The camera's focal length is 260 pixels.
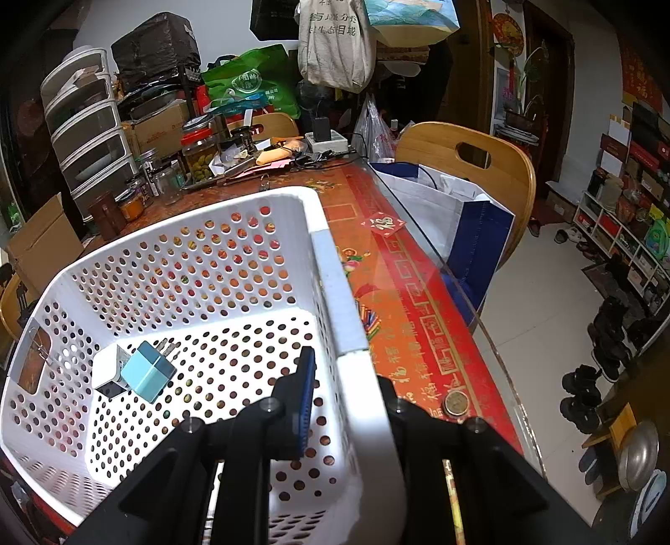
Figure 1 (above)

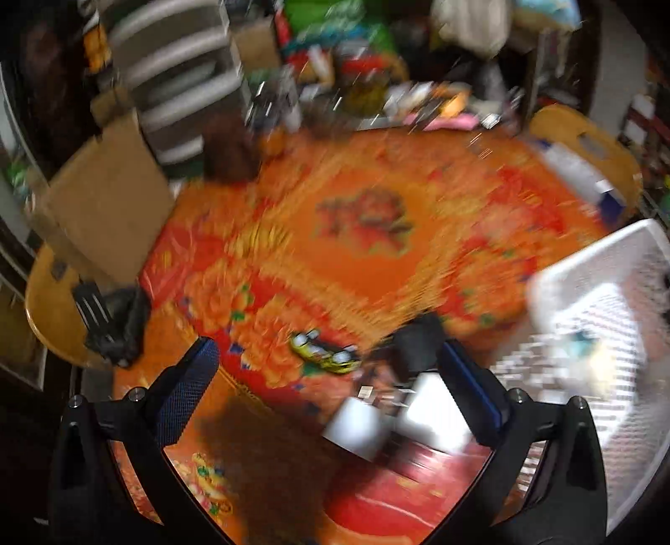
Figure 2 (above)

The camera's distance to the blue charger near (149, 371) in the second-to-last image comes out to seven inches.
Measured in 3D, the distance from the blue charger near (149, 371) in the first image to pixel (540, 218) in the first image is one hundred inches.
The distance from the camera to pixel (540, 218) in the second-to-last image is sixty-four inches.
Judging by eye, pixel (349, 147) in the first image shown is twenty-four inches from the camera.
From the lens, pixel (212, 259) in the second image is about thirteen inches away.
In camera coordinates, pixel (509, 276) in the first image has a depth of fifty inches.
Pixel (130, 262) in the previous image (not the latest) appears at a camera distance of seven inches.
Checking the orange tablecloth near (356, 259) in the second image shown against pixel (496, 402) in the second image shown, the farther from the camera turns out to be the orange tablecloth near (356, 259) in the second image shown.
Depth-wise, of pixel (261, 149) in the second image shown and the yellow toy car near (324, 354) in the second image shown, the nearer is the yellow toy car near (324, 354) in the second image shown.
